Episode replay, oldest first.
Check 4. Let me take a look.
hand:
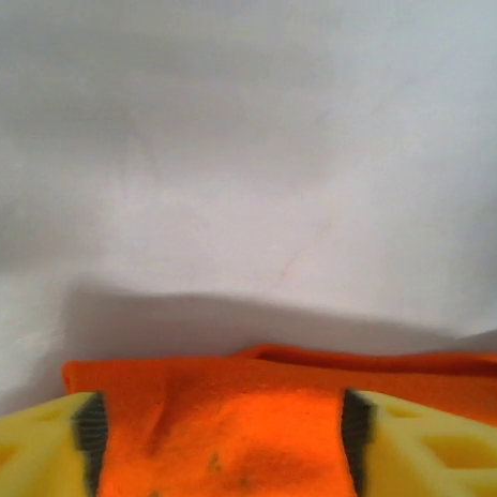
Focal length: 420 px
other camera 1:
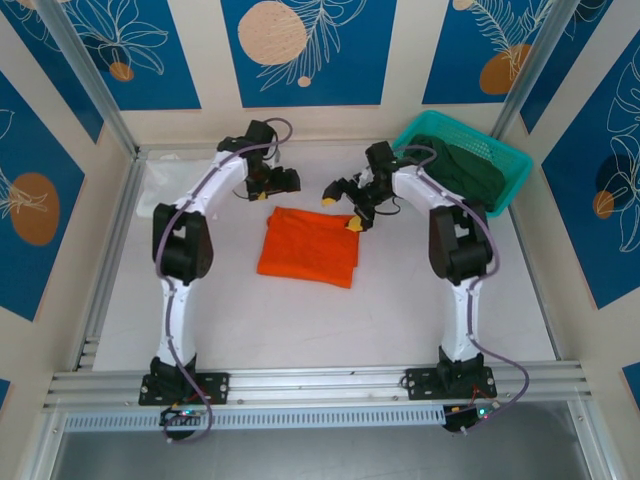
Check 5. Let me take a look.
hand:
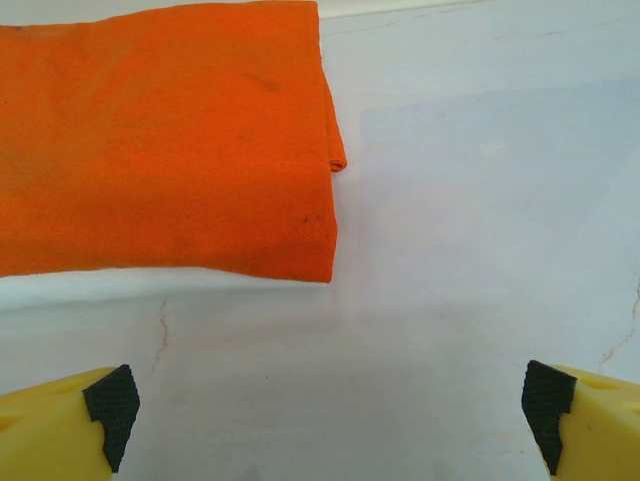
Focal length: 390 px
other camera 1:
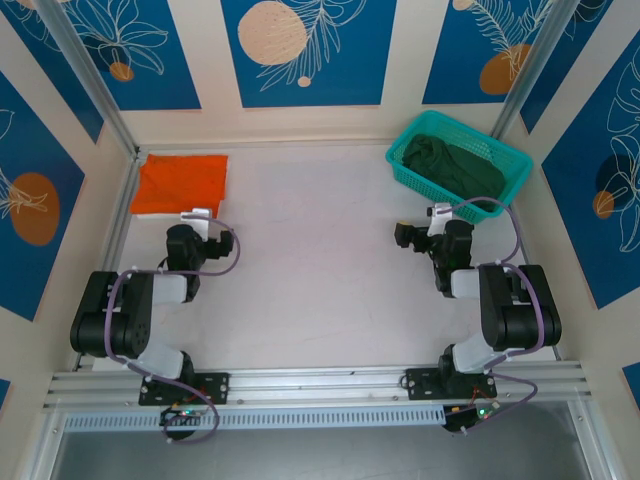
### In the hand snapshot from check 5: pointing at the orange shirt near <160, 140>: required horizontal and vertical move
Pointing the fingers straight at the orange shirt near <160, 140> calls for a shift of 7.8 centimeters left and 3.4 centimeters up.

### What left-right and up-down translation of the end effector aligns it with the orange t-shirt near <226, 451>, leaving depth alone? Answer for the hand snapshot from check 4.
The lateral and vertical move bringing the gripper in line with the orange t-shirt near <226, 451> is 0.1 centimeters right and 3.3 centimeters down.

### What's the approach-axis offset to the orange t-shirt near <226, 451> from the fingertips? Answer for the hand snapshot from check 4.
The gripper's remaining advance to be level with the orange t-shirt near <226, 451> is 1.7 centimeters.

